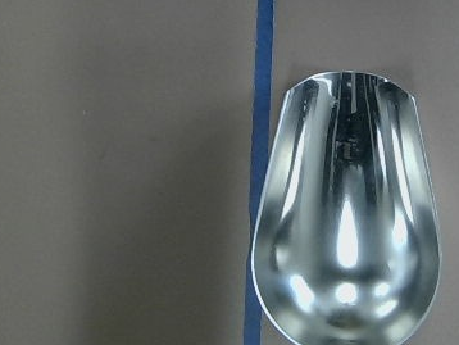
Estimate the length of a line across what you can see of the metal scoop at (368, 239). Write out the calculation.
Actual size ≈ 10.0 cm
Opposite edges: (254, 239), (437, 239)
Size in pixels = 437 - 254 = 183 px
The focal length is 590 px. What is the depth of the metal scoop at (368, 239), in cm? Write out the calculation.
Distance from the camera = focal length × actual size / size in pixels = 590 × 10.0 / 183 = 32.2 cm
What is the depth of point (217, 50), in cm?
34.3
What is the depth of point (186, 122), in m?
0.35
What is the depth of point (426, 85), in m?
0.34
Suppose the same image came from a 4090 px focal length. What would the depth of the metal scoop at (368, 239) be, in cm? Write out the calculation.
Distance from the camera = focal length × actual size / size in pixels = 4090 × 10.0 / 183 = 223.5 cm
